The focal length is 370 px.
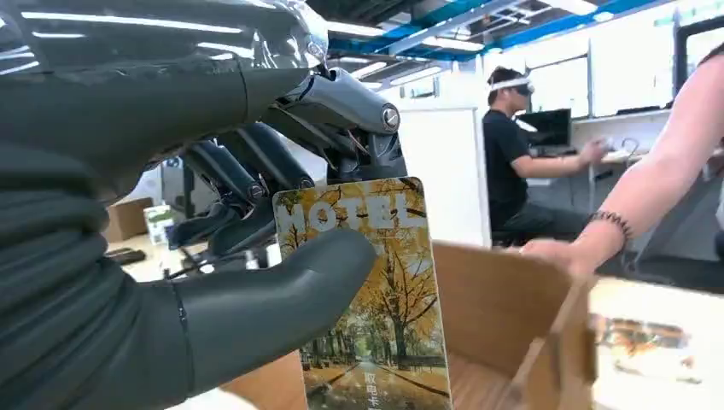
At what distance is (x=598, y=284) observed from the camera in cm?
46.6

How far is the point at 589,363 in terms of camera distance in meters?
0.144

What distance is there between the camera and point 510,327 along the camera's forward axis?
6.50 inches

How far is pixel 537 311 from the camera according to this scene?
15.5 cm

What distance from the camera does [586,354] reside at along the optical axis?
0.144 m

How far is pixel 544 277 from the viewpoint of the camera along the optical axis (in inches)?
5.92

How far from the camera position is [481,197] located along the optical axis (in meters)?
0.571

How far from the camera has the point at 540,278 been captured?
15.2 cm
